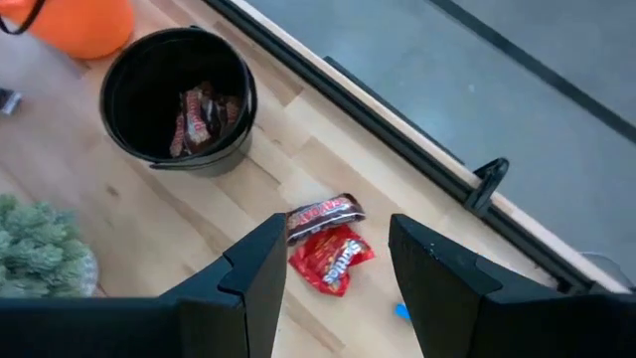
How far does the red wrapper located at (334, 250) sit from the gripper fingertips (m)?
0.270 m away.
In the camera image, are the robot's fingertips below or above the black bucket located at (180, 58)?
In the camera image, the robot's fingertips are below the black bucket located at (180, 58).
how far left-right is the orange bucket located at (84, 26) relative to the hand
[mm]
288 mm to the left, more or less.
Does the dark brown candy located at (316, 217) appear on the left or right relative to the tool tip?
Hmm, left.
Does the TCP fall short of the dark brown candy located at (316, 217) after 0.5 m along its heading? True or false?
false
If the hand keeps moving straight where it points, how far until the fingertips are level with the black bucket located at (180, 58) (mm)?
Around 288 mm forward.
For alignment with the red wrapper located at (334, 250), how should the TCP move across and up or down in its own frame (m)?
Aligning the claw with the red wrapper located at (334, 250) in the gripper's frame takes 0.009 m to the right and 0.153 m down.
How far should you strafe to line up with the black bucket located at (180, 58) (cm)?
For the black bucket located at (180, 58): 16.4 cm to the left.
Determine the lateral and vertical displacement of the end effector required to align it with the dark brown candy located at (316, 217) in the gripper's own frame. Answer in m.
In the gripper frame, pointing the fingers straight at the dark brown candy located at (316, 217) calls for a shift of 0.011 m to the left and 0.117 m down.
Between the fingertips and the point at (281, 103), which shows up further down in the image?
In the image, the fingertips appear further down.
